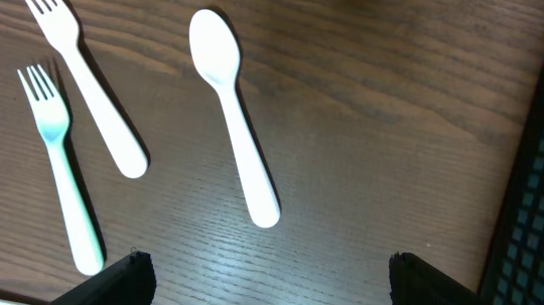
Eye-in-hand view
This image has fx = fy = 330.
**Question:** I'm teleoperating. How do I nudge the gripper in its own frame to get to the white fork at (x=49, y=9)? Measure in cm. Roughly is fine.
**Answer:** left: 16 centimeters, up: 6 centimeters, forward: 19 centimeters

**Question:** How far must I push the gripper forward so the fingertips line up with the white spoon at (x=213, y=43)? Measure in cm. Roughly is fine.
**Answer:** 17 centimeters

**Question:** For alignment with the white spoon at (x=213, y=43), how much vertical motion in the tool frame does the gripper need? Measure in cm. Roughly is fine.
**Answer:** up: 4 centimeters

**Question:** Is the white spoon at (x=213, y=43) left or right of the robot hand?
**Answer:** left

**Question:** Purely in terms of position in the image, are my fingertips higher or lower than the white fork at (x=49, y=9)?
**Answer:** lower

